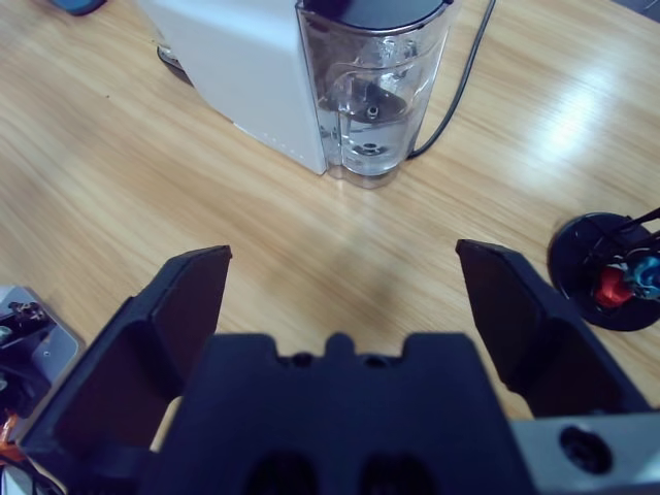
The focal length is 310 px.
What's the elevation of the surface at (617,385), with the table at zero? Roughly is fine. roughly 9in
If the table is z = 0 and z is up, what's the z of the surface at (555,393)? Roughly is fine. roughly 8in
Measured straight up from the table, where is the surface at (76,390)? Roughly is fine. roughly 9in
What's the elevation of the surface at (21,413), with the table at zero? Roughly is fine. roughly 1in
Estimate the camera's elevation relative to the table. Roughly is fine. roughly 11in
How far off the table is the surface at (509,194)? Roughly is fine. roughly 0in
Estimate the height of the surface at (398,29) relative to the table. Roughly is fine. roughly 7in
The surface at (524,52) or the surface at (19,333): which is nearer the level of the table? the surface at (524,52)
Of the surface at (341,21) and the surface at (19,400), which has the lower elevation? the surface at (19,400)
